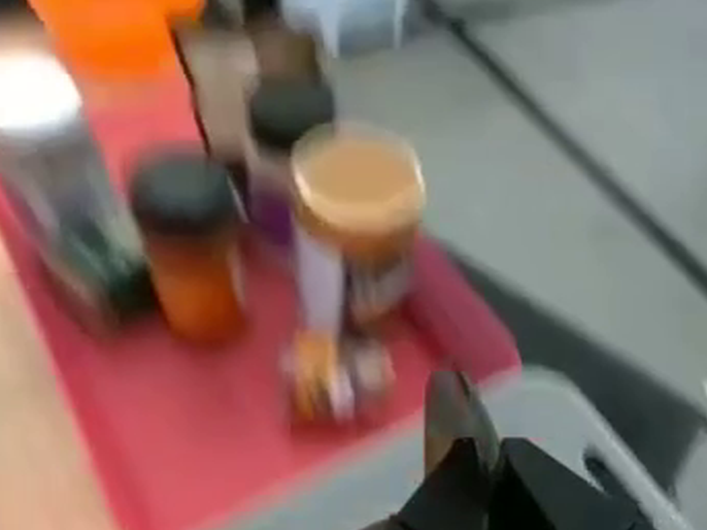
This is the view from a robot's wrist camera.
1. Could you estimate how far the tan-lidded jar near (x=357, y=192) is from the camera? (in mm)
292 mm
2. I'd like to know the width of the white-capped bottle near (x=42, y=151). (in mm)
43 mm
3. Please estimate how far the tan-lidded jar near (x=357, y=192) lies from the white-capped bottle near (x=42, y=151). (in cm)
15.0 cm
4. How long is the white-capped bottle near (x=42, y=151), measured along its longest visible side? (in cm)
13.0 cm
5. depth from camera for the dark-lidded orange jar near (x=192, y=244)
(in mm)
296 mm
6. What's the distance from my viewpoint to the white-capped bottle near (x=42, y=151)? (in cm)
30.5 cm
